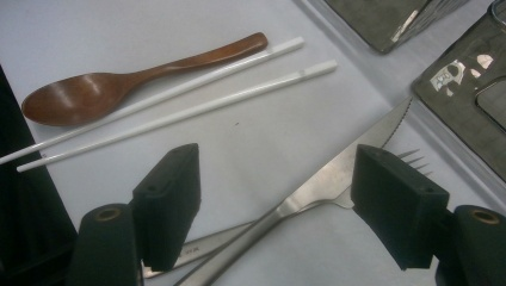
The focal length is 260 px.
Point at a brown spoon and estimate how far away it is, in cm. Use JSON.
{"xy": [74, 100], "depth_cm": 18.1}
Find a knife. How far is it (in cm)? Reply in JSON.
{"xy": [329, 181], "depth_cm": 16.8}
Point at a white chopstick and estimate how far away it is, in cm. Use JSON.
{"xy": [326, 67], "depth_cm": 20.9}
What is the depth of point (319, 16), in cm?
23.3
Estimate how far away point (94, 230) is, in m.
0.060
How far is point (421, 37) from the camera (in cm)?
22.8
